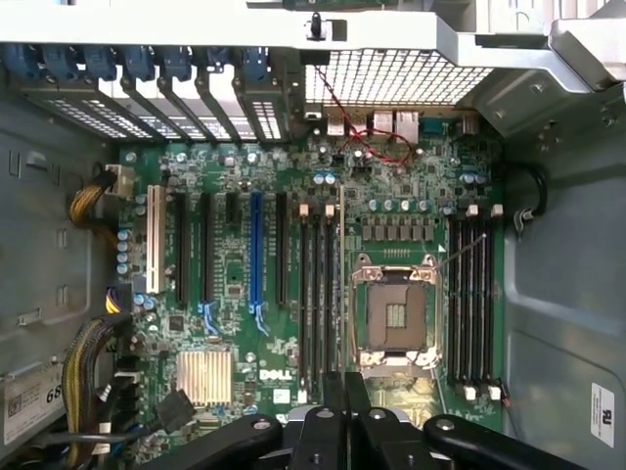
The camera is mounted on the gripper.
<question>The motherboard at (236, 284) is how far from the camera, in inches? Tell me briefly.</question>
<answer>Measured from the camera, the motherboard at (236, 284) is 12.6 in away.</answer>
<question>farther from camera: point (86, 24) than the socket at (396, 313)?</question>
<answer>nope</answer>
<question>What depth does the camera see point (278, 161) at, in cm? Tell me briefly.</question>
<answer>The depth of point (278, 161) is 32.2 cm.</answer>
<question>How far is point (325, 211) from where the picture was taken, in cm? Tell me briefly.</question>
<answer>The estimated depth of point (325, 211) from the camera is 31.9 cm.</answer>
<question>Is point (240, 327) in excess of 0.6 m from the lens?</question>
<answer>nope</answer>
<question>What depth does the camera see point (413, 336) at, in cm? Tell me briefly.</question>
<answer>From the lens, point (413, 336) is about 32.1 cm away.</answer>
